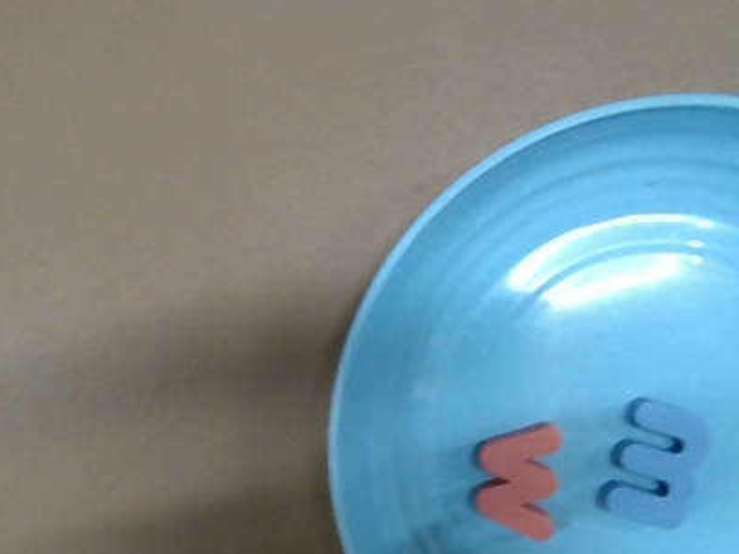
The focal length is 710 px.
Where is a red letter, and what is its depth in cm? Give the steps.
Location: (517, 480)
Endpoints: (512, 531), (521, 431)
Span in pixels = sqrt((521 - 512)^2 + (531 - 431)^2) = 100 px
Physical span ≈ 3.1 cm
Depth = focal length * physical span / span in pixels = 710 * 3.1 / 100 = 22.0 cm
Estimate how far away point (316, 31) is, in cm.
21.5
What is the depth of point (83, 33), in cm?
21.8
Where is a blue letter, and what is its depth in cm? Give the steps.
Location: (654, 463)
Endpoints: (636, 521), (675, 407)
Span in pixels = sqrt((675 - 636)^2 + (521 - 407)^2) = 120 px
Physical span ≈ 3.6 cm
Depth = focal length * physical span / span in pixels = 710 * 3.6 / 120 = 21.3 cm
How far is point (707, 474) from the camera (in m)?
0.214
